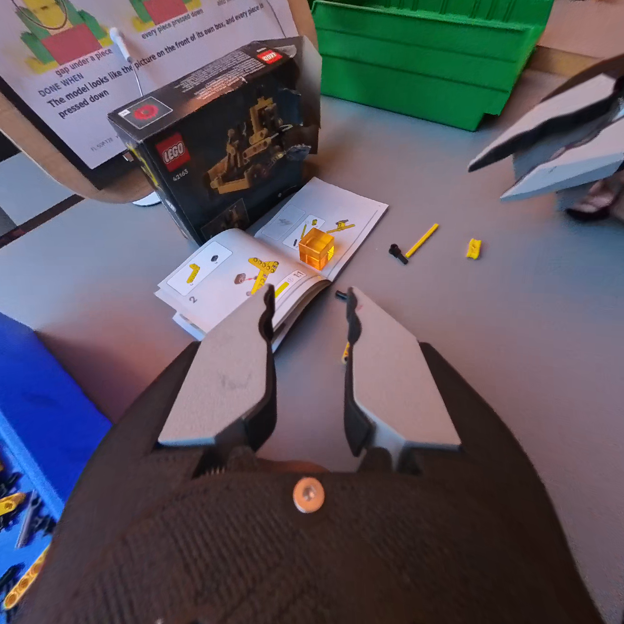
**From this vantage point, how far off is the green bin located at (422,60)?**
31.7 cm

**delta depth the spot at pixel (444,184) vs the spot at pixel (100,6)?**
11.2 cm

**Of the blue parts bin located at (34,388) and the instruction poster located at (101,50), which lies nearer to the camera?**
The blue parts bin

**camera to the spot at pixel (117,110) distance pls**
18.0 cm

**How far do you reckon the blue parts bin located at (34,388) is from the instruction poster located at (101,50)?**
25.3 cm

